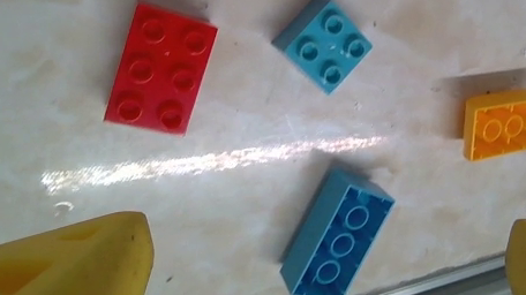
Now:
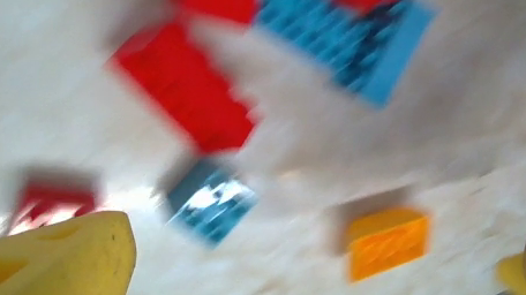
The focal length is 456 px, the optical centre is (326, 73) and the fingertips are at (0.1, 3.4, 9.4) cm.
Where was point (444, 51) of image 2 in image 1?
out of view
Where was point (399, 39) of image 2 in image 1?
out of view
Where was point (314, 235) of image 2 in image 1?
[427, 109]
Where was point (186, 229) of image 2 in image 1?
[300, 64]
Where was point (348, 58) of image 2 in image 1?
out of view
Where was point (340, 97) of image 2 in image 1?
out of view
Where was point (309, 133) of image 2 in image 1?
out of view
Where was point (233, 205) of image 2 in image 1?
[349, 44]
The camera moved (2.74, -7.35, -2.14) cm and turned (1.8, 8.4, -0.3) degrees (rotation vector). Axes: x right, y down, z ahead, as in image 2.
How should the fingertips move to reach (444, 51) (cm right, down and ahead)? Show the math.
Match in image 1: out of view, so can't triangulate
Depth ≈ 31.0 cm
Right of the camera = (x - centre x) × depth / focal length = (444 - 326) × 31.0 / 456 = 8.0 cm
Down from the camera = (y - centre y) × depth / focal length = (51 - 73) × 31.0 / 456 = -1.5 cm
From the fingertips = (right, down, depth) - fingertips = (8.0, -1.5, 31.0) - (0.1, 3.4, 9.4) = (7.9, -4.9, 21.6) cm
Between the fingers? no
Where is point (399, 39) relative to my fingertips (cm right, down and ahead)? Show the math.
Match in image 1: out of view, so can't triangulate
Depth ≈ 24.6 cm
Right of the camera = (x - centre x) × depth / focal length = (399 - 326) × 24.6 / 456 = 3.9 cm
Down from the camera = (y - centre y) × depth / focal length = (39 - 73) × 24.6 / 456 = -1.8 cm
From the fingertips = (right, down, depth) - fingertips = (3.9, -1.8, 24.6) - (0.1, 3.4, 9.4) = (3.8, -5.2, 15.2) cm
Between the fingers? no
